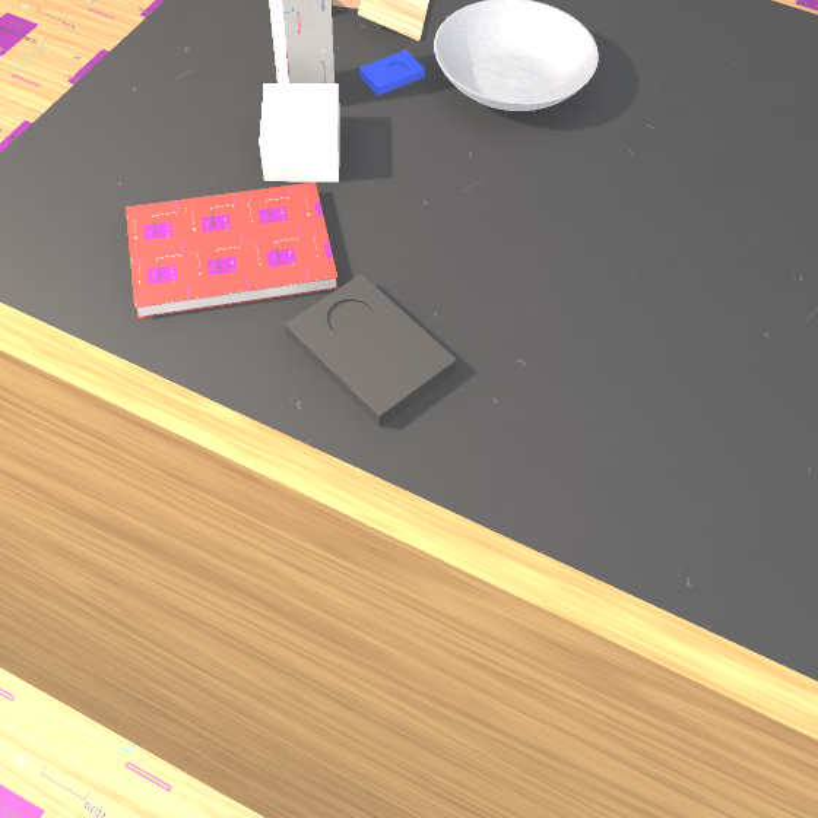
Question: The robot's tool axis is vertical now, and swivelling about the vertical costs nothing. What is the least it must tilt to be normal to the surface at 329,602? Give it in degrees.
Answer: 90°.

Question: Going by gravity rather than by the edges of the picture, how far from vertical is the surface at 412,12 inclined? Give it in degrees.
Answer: 71°.

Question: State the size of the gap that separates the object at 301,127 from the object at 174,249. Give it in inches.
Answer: 0.6 in.

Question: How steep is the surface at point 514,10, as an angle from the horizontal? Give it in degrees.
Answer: 57°.

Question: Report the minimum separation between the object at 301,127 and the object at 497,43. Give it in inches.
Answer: 4.7 in.

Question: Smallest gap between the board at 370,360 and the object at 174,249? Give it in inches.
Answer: 0.5 in.

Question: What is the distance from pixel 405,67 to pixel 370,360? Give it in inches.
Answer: 16.9 in.

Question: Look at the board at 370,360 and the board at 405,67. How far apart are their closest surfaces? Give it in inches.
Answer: 11.1 in.

